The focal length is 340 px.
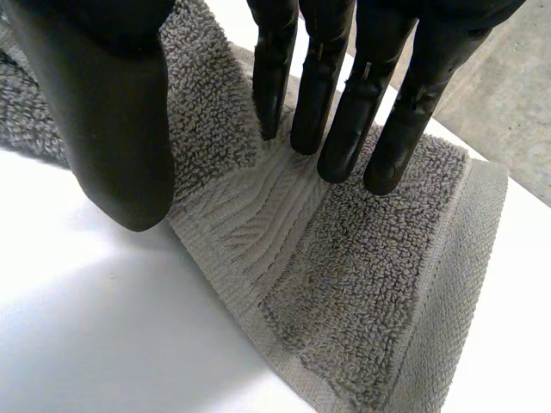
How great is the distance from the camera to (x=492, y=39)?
52.4 cm

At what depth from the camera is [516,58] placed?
1.663 feet

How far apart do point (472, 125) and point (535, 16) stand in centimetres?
16.5

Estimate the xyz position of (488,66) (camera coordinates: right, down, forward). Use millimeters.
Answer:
(343, -217, 532)

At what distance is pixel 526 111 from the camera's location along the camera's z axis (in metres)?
0.51

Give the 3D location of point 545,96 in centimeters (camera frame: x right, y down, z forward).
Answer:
(39.9, -15.6, 49.1)

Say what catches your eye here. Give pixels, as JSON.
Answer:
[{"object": "towel", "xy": [370, 284]}, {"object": "flat woven band", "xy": [267, 215]}]

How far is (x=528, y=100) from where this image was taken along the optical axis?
505 mm

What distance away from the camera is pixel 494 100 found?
1.750 ft

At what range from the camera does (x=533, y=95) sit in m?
0.50

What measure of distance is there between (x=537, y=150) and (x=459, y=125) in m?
0.12

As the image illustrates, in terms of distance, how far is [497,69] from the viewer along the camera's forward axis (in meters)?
0.53

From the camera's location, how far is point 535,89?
49.7 cm
